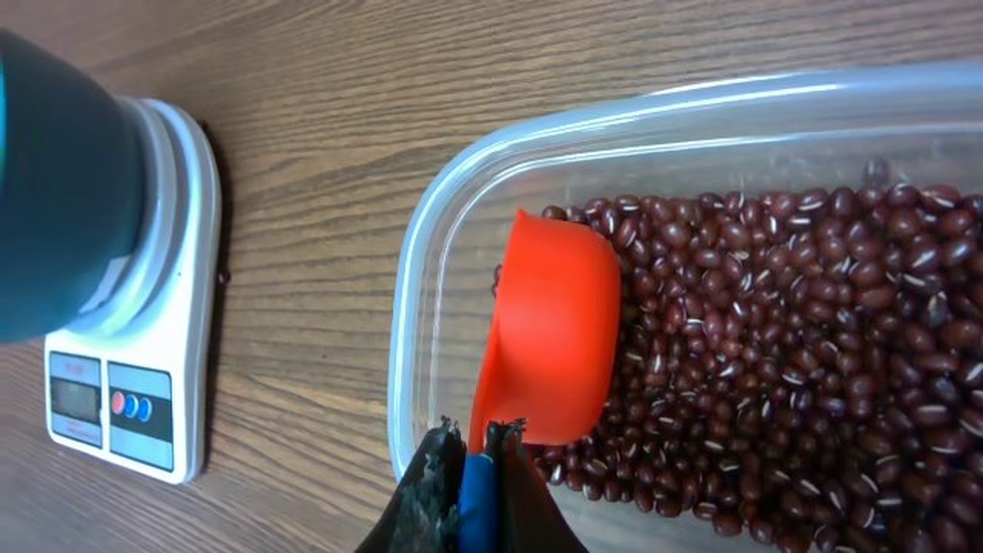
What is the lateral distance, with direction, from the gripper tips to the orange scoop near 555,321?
Right by 15 millimeters.
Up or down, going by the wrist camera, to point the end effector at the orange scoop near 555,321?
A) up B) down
A) up
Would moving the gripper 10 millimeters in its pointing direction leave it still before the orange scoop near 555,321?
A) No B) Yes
B) Yes
